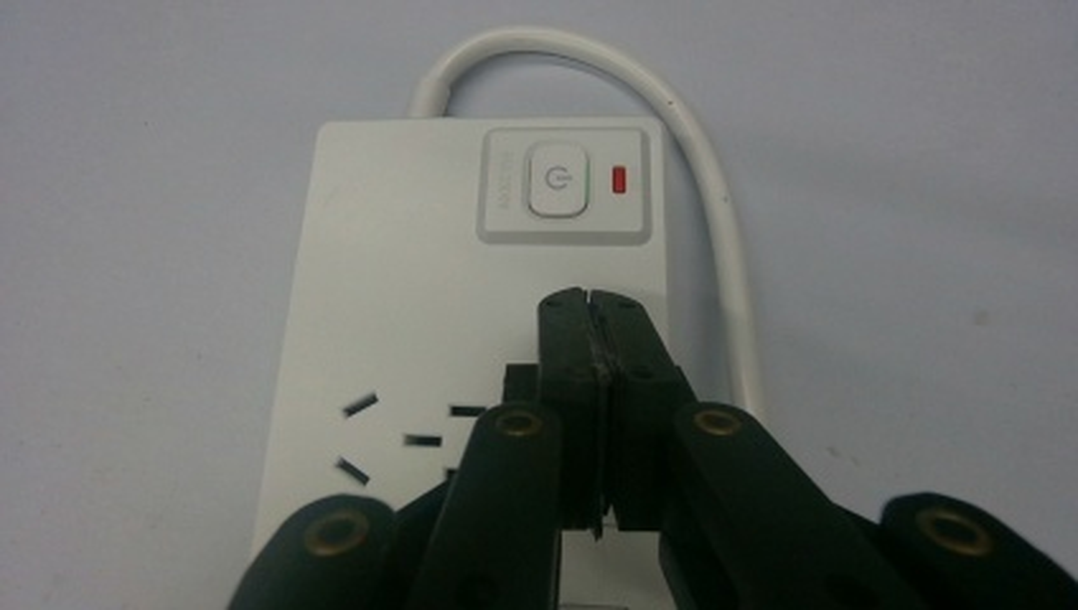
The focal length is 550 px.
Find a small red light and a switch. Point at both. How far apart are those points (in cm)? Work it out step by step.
Small red light: at (619, 181), depth ~ 12.5 cm
Switch: at (560, 158), depth ~ 12.7 cm
Difference across the image ~ 1.4 cm
Depth difference = 12.7 - 12.5 = 0.2 cm
Total distance = sqrt(difference across the image**2 + depth difference**2) = sqrt(1.4**2 + 0.2**2) = 1.4 cm
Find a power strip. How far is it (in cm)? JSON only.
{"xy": [474, 214], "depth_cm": 12.7}
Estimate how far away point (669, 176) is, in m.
0.152
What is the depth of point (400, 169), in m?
0.132
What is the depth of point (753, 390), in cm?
12.0
